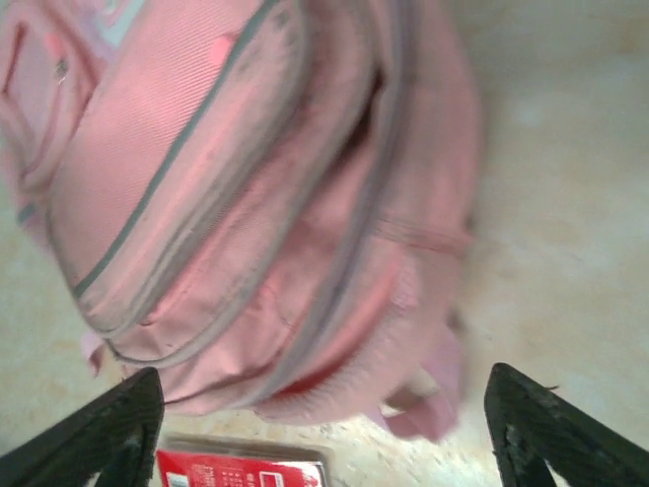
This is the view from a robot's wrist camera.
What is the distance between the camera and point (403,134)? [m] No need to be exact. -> Around 0.17 m.
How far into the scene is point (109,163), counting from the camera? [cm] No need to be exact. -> It's 25 cm away.
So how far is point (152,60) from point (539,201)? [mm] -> Best guess: 227 mm.
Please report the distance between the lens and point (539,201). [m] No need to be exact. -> It's about 0.19 m away.
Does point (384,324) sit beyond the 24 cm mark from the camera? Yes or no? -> no
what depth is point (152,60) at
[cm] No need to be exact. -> Roughly 23 cm.
